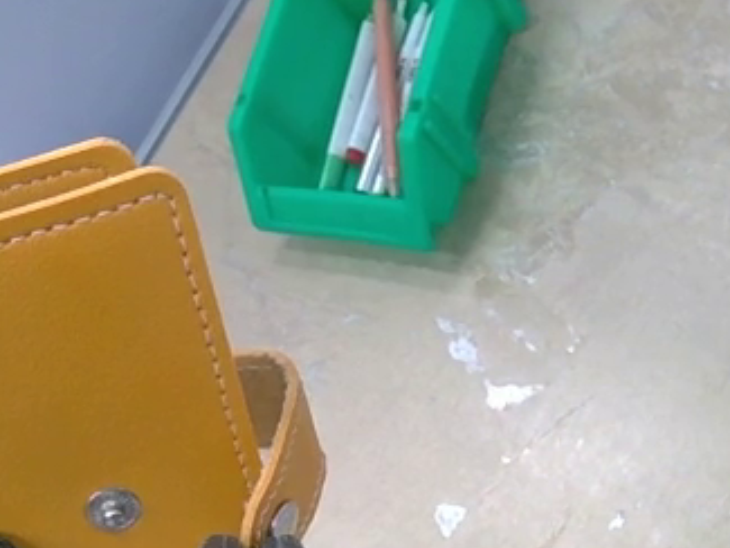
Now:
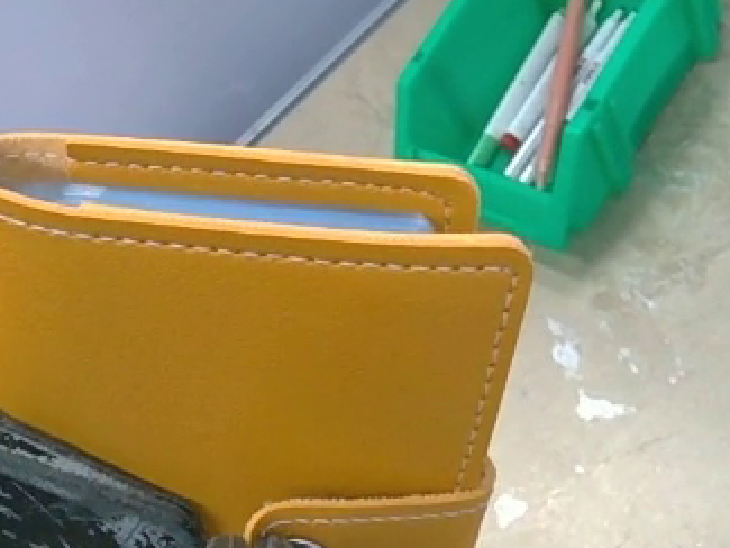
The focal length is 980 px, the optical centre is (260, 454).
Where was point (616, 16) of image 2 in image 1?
[423, 10]
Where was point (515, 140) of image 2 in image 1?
[359, 153]
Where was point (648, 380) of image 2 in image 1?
[547, 355]
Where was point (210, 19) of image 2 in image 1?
[35, 109]
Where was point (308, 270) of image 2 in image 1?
moved
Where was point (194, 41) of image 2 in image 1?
[26, 135]
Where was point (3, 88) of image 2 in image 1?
out of view
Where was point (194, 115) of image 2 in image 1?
hidden
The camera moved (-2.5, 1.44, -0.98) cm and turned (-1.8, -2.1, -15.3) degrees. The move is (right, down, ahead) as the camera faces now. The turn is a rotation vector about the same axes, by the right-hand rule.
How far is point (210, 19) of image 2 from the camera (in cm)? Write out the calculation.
Match in image 1: (35, 109)
Lens distortion: small
With the camera's turn undone = (35, 109) rotated by (1.8, 2.1, 15.3) degrees = (173, 34)
Parallax in x = 173 − 210 = -37 px
Pixels from centre = 173 − 260 = -87 px
Depth = (focal length × move right − pixels from centre × move ahead) / parallax = (980 × (-2.5) − (-87) × (-0.98)) / (-37) = (-2450 − 85.26) / (-37) = -2535.26 / (-37) = 68.5 cm
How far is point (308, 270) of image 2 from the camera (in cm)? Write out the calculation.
Match in image 1: it moved, so can't triangulate
Depth ≈ 12.4 cm
